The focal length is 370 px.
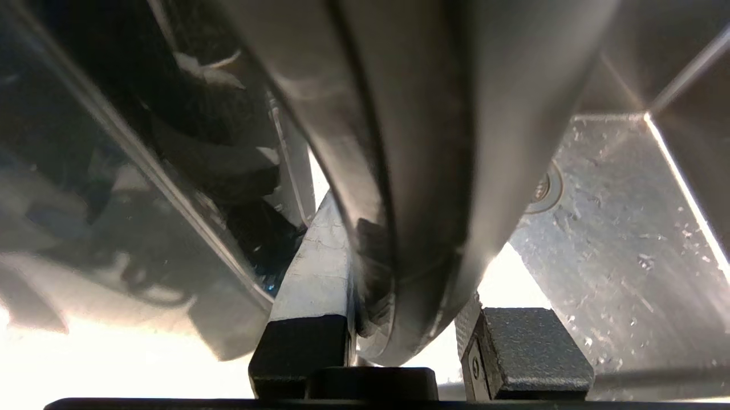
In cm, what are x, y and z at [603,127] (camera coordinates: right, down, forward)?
(35.9, -12.3, 55.7)

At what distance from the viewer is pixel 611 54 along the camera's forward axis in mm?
457

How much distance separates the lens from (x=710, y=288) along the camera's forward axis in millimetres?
458

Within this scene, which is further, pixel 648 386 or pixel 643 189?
pixel 643 189

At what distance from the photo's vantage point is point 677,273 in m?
0.47

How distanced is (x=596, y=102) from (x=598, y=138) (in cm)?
5.3

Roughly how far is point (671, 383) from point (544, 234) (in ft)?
0.68

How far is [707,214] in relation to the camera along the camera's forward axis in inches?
19.22

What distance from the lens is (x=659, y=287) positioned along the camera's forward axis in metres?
0.46

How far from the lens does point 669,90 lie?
1.706 ft

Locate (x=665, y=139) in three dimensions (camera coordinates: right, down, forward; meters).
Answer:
(0.443, -0.103, 0.543)

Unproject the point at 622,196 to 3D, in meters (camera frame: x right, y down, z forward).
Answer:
(0.358, -0.017, 0.513)

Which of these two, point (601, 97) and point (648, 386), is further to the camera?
point (601, 97)

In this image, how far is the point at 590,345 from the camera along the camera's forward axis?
0.42 metres

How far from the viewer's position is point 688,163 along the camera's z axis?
511mm

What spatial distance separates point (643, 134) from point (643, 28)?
0.604ft

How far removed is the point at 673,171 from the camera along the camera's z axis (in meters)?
0.53

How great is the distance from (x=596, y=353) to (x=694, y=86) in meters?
0.39

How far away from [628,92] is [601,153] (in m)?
0.09

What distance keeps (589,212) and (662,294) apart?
12.8 centimetres
